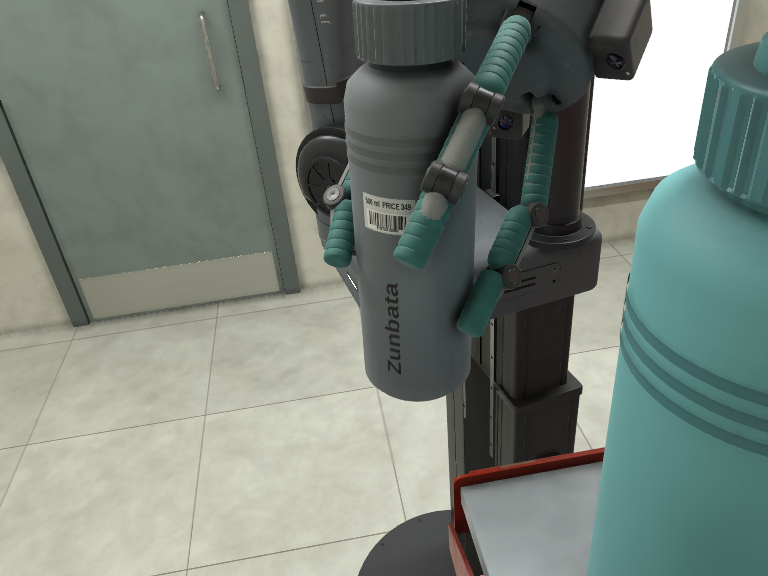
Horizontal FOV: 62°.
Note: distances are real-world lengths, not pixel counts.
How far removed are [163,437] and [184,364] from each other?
0.386 m

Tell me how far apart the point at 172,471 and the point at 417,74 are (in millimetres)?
1963

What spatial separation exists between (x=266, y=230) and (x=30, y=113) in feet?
3.089

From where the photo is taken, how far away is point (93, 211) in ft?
8.231

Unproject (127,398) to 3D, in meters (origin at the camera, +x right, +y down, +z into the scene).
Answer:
(-0.931, 0.401, 2.326)

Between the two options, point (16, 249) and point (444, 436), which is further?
point (16, 249)

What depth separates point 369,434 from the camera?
2.075 meters

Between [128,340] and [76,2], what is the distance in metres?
1.269

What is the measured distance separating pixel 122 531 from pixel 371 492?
0.720 meters

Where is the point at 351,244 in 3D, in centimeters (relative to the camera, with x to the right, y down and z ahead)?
(-1.8, -2.5, 36.3)

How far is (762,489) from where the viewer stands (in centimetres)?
17.5

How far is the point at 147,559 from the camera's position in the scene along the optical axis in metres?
1.750

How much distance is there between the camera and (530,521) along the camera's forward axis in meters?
0.358

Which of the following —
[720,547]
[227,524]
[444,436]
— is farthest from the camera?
[444,436]

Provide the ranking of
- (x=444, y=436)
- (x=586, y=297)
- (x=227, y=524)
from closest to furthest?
(x=227, y=524) → (x=444, y=436) → (x=586, y=297)

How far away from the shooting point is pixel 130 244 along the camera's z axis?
8.545 ft

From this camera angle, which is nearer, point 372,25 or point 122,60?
point 372,25

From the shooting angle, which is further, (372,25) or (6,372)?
(6,372)

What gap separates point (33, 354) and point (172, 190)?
0.889 meters

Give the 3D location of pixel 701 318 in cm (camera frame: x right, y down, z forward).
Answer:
(8.1, 0.8, 16.4)

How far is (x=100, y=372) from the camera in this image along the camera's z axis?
246.9cm

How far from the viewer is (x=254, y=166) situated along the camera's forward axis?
2513mm

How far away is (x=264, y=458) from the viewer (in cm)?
202.5
